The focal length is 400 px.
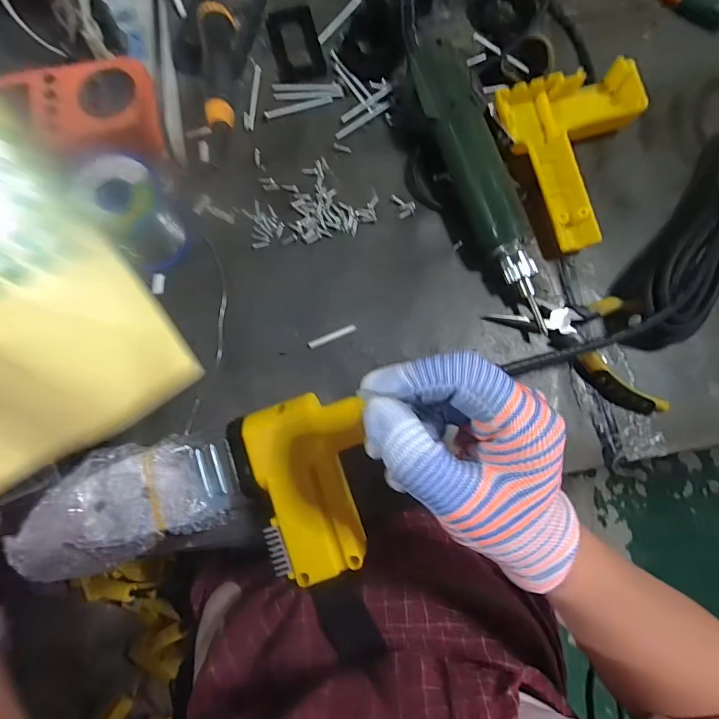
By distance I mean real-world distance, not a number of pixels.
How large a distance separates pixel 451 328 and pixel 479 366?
174 mm

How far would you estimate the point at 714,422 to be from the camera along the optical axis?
1.022 feet

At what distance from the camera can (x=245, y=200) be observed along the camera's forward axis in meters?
0.344

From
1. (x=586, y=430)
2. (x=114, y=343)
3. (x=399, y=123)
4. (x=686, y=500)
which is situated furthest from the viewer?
(x=686, y=500)

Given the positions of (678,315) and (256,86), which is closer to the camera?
(678,315)

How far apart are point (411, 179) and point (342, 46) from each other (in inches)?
5.85

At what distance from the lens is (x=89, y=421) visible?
0.209m

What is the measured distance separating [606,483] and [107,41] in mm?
1265

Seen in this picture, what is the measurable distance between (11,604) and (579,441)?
4.306 ft

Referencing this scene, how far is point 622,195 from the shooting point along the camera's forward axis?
1.145 feet

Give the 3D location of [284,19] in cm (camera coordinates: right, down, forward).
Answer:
(-7.2, -32.8, 38.3)

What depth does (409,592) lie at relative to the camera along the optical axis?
31.1 centimetres

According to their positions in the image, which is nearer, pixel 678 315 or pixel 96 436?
pixel 96 436

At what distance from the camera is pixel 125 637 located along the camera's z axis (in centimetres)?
103.8

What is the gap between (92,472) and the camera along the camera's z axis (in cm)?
28.8

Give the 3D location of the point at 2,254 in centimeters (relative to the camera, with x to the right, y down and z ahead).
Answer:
(-15.4, -4.5, 17.1)

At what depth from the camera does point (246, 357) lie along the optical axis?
0.320m

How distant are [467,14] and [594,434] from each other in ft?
1.348

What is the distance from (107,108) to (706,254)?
457 millimetres

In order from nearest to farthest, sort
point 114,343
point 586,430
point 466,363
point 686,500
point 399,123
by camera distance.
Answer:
point 466,363
point 114,343
point 586,430
point 399,123
point 686,500

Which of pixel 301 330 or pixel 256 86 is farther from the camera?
pixel 256 86

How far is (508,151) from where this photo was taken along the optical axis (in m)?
0.350

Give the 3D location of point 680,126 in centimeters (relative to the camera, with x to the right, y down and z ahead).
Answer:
(30.2, -21.9, 37.4)
